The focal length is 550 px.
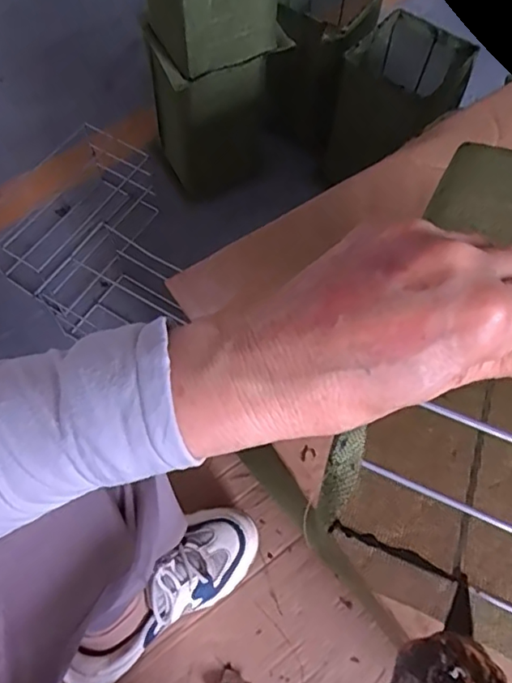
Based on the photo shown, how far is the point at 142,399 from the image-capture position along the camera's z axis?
20.0 centimetres

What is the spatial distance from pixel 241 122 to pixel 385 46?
0.820 ft

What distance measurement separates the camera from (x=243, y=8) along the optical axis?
2.240ft

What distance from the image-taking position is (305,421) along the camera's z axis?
20.0cm

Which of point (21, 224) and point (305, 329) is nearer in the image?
point (305, 329)

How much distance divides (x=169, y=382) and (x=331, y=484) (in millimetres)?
115

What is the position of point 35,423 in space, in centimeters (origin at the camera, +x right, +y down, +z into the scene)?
(-8.6, 3.1, 21.4)

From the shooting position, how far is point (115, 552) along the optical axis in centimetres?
32.2

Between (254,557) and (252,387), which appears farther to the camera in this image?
(254,557)

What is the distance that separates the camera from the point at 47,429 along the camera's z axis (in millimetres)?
212

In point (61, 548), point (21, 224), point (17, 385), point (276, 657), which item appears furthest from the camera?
point (21, 224)

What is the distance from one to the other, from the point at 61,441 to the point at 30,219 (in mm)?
834

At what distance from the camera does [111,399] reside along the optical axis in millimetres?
202

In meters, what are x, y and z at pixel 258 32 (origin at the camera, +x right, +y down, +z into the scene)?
(0.004, -0.426, 0.726)

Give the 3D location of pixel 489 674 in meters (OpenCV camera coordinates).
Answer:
(0.093, 0.132, 0.237)

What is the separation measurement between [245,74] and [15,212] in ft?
1.50

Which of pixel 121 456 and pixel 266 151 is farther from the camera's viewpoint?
pixel 266 151

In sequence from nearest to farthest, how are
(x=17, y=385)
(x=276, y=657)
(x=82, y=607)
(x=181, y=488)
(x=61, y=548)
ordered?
(x=17, y=385) → (x=61, y=548) → (x=82, y=607) → (x=276, y=657) → (x=181, y=488)

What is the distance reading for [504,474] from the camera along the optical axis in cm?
42.1

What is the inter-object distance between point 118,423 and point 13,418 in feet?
0.16

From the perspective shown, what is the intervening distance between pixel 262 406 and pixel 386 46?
823 mm

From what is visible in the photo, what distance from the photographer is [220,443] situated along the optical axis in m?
0.20

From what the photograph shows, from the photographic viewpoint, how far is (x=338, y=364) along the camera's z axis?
0.19 metres
